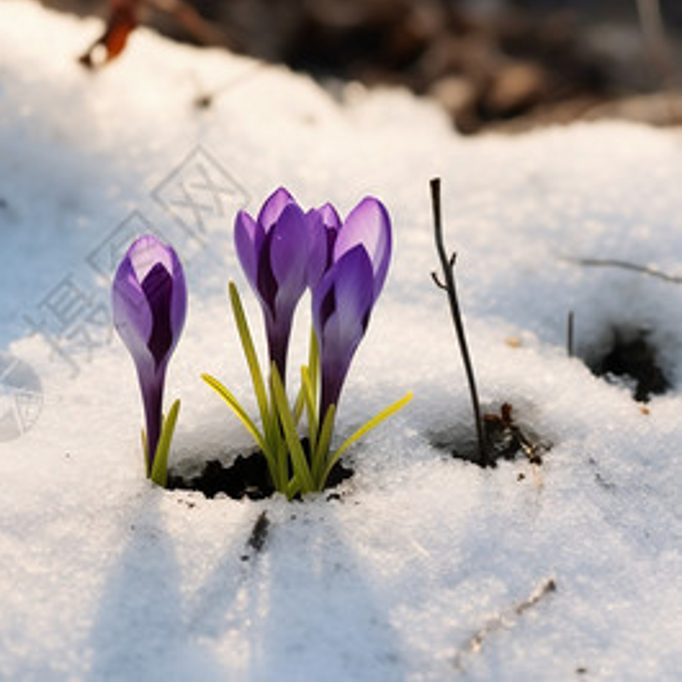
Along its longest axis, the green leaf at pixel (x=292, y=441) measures 4.2 centimeters.
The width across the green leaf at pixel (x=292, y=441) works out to 0.4 centimeters.
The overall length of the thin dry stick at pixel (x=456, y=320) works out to 9.6 centimeters.
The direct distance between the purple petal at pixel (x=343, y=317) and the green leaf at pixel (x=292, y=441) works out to 4.4 centimeters.
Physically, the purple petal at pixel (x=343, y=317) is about 5.4 centimeters in length.
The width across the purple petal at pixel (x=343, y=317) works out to 1.7 centimeters.
